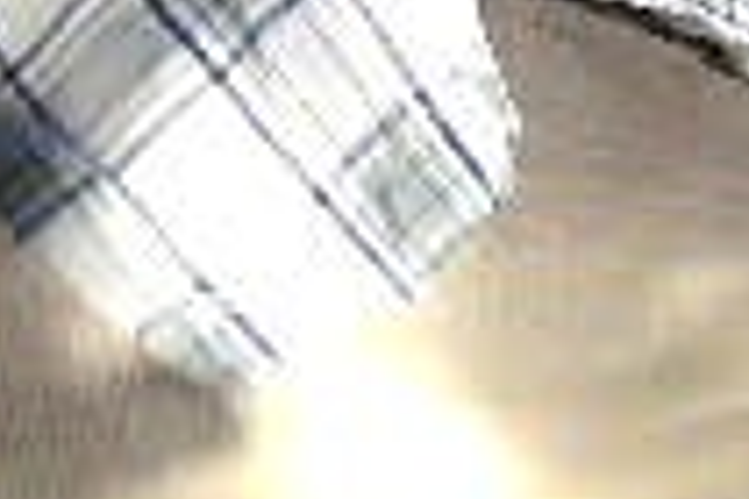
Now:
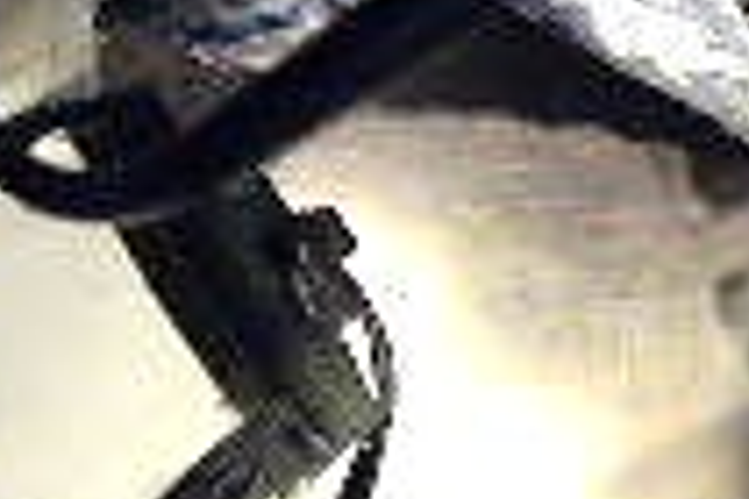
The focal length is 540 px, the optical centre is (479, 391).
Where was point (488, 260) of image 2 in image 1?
[572, 185]
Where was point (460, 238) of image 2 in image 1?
[550, 152]
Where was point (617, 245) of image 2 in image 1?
[687, 207]
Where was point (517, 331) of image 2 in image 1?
[584, 272]
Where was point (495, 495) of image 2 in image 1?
[526, 454]
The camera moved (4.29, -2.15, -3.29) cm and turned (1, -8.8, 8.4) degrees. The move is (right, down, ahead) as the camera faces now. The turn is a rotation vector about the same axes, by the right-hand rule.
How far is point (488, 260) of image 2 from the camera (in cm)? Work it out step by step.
Match in image 1: (572, 185)
Lens distortion: too large to triangulate
Estimated depth ≈ 19.8 cm
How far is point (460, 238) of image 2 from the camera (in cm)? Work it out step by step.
Match in image 1: (550, 152)
Lens distortion: too large to triangulate
Estimated depth ≈ 19.2 cm
